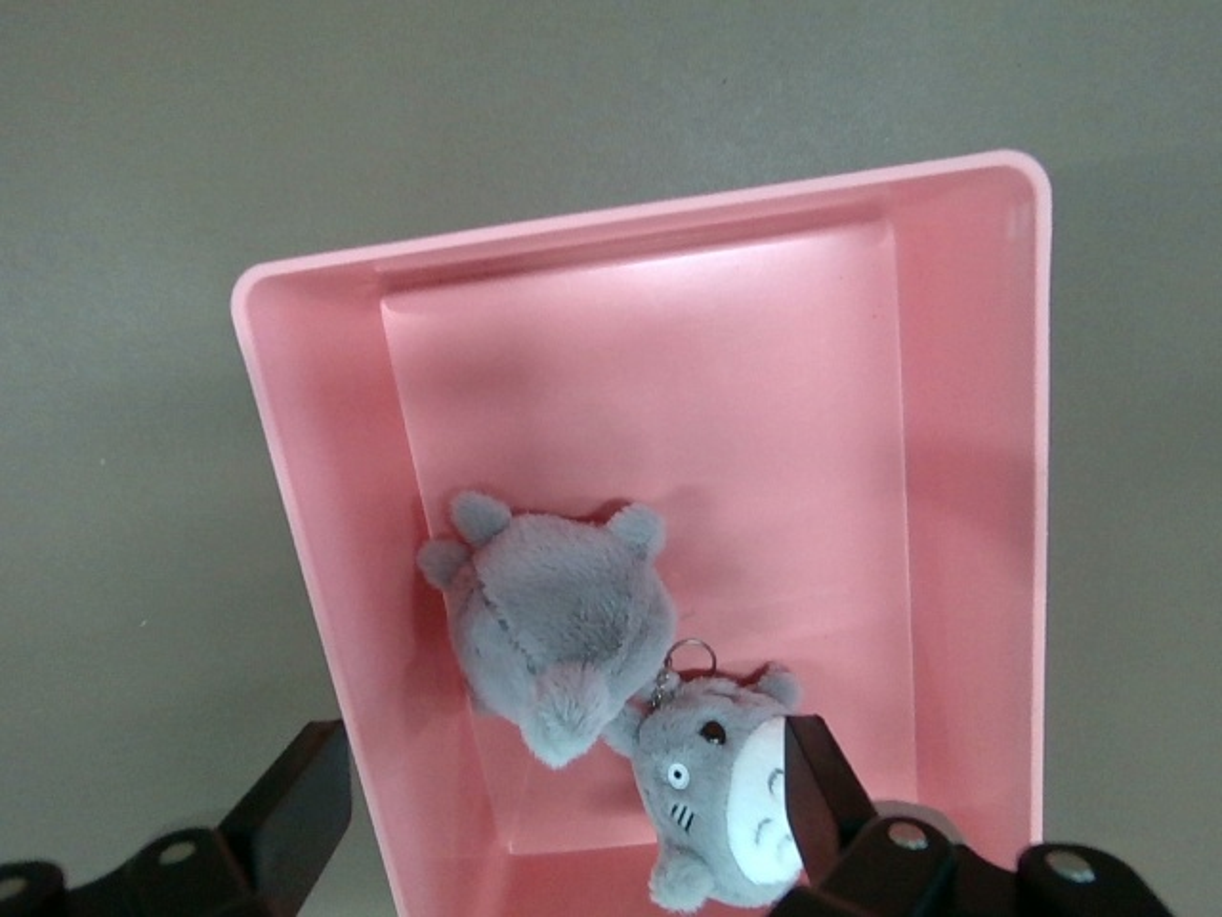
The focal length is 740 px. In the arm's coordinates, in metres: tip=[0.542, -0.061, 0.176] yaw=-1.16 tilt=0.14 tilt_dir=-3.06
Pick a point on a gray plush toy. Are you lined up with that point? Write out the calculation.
Gray plush toy: pixel (562, 612)
Where the gripper would land: (605, 496)
Gap right in the picture ≈ -0.014 m
Gap up in the picture ≈ -0.025 m
Picture right, in the arm's axes = (cos(yaw), sin(yaw)) = (cos(-1.16), sin(-1.16)) = (0.399, -0.917)
Picture up, in the arm's axes = (-sin(yaw), cos(yaw)) = (0.917, 0.399)
Move = gap right × picture right + gap up × picture up = -0.014 × (0.399, -0.917) + (-0.025) × (0.917, 0.399) = (-0.029, 0.003) m
New position = tip + move = (0.542, -0.061) + (-0.029, 0.003) = (0.513, -0.058) m
Length of the move = √((-0.029)² + 0.003²) = 0.029 m
Lined up (within 0.02 m)? 0.029 ≥ 0.02, so no
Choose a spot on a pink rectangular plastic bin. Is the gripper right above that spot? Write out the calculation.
Pink rectangular plastic bin: pixel (799, 367)
Where the gripper would land: (605, 496)
Gap right in the picture ≈ 0.083 m
Gap up in the picture ≈ 0.058 m
Picture right, in the arm's axes = (cos(yaw), sin(yaw)) = (cos(-1.16), sin(-1.16)) = (0.399, -0.917)
Picture up, in the arm's axes = (-sin(yaw), cos(yaw)) = (0.917, 0.399)
Move = gap right × picture right + gap up × picture up = 0.083 × (0.399, -0.917) + 0.058 × (0.917, 0.399) = (0.086, -0.053) m
New position = tip + move = (0.542, -0.061) + (0.086, -0.053) = (0.628, -0.114) m
Length of the move = √(0.086² + (-0.053)²) = 0.101 m
Lined up (within 0.02 m)? 0.101 ≥ 0.02, so no
